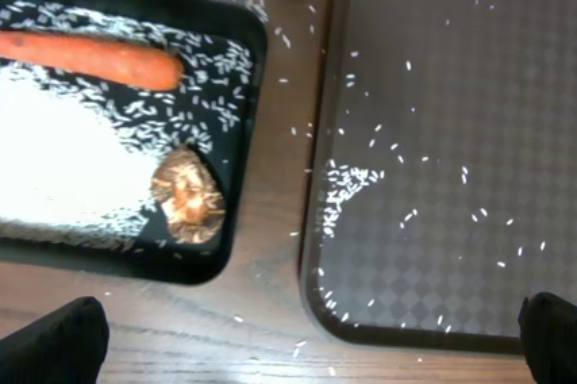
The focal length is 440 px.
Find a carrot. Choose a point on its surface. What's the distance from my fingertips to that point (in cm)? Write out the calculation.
Where the fingertips would meet: pixel (310, 318), depth ≈ 9.5 cm
Carrot: pixel (139, 66), depth ≈ 29.1 cm
Forward = object depth - fingertip depth = 29.1 - 9.5 = 19.6 cm
Right of the fingertips ≈ -11.6 cm
Down from the fingertips ≈ -9.8 cm
Straight-line distance = √(forward² + right² + down²) = √(19.6² + (-11.6)² + (-9.8)²) = 24.8 cm
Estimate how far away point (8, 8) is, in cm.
30.9
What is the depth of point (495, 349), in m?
0.337
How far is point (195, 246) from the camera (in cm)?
31.1
